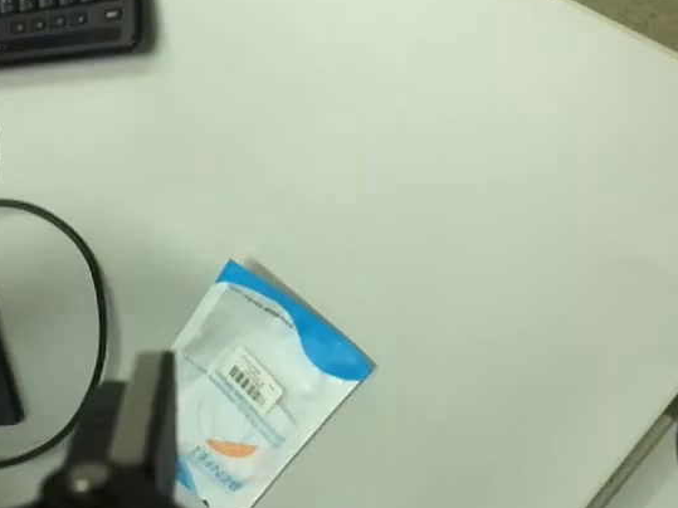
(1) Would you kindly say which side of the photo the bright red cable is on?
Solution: The cable is on the left side, but it is black rather than bright red.
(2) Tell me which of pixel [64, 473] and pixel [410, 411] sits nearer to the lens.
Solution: Pixel [64, 473].
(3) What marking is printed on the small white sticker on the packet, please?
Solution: The sticker has a barcode printed on it.
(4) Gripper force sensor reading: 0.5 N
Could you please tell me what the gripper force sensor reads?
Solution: It reads 0.5 N.
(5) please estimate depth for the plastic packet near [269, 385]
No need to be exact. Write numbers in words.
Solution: Twenty-nine inches.
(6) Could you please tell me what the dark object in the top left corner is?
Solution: It is part of a keyboard.
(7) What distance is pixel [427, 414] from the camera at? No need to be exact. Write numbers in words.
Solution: Twenty-seven inches.
